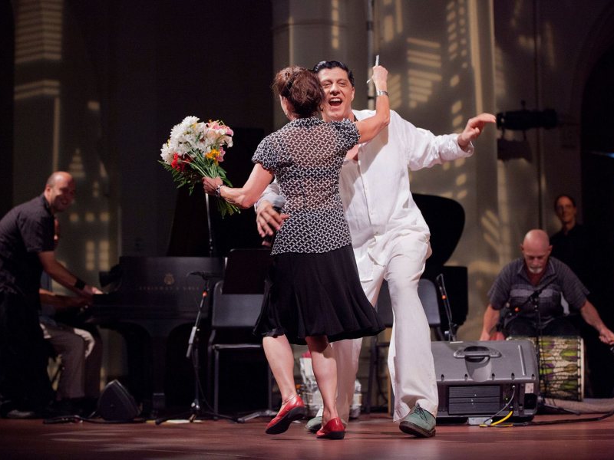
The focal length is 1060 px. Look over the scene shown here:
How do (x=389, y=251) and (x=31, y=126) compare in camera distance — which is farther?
(x=31, y=126)

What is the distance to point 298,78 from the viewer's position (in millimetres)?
4230

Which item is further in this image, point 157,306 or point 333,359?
point 157,306

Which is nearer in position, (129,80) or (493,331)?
(493,331)

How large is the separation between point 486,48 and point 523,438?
5.11 m

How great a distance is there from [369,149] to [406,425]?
120 cm

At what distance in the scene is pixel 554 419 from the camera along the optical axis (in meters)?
5.87

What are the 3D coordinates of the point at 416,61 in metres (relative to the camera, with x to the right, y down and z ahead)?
(0.90, -1.38, 8.70)

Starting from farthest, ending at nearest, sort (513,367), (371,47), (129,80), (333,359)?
(129,80)
(371,47)
(513,367)
(333,359)

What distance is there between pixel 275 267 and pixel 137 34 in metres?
6.76

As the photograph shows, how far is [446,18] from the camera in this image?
8708 millimetres

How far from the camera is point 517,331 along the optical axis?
6.84 metres

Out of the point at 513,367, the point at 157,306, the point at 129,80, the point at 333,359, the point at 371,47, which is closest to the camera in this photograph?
the point at 333,359

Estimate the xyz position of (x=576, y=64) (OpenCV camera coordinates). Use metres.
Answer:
(2.71, -1.67, 10.68)

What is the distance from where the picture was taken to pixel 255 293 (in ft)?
19.2

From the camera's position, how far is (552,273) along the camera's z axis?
6.99 metres

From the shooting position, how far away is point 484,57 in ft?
28.3

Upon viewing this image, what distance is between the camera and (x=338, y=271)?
415 centimetres

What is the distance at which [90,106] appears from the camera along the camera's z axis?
33.2 feet

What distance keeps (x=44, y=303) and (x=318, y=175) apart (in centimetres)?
389

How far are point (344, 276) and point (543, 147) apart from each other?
265 inches

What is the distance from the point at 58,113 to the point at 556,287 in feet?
16.9

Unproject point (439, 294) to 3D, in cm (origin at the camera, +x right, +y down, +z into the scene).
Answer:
(90, 44, 723)
